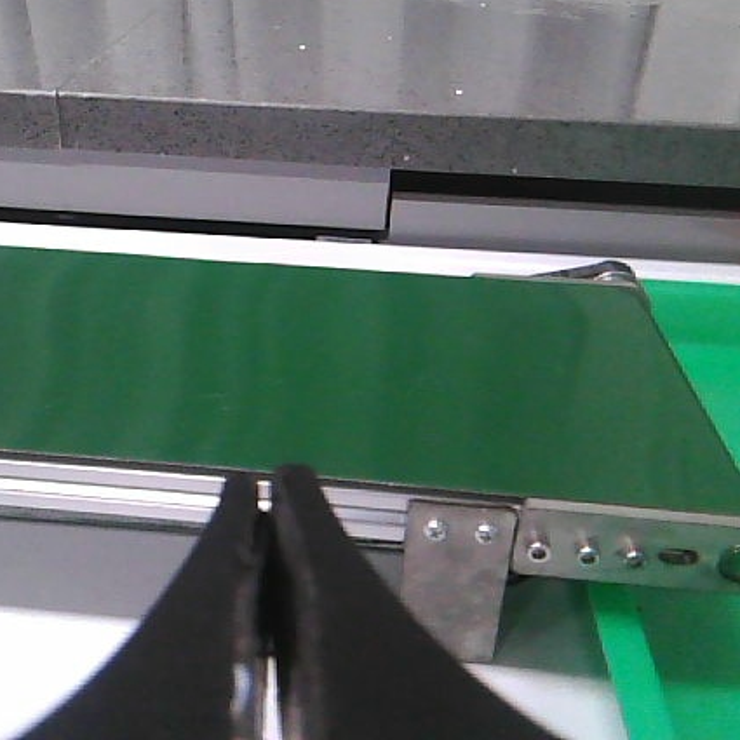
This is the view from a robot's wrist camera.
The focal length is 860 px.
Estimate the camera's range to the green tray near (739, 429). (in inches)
The camera is 16.4 inches from the green tray near (739, 429).
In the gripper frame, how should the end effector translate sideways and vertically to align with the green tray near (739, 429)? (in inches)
The sideways and vertical offset from the gripper's axis to the green tray near (739, 429) is 8.8 inches right and 5.2 inches down.
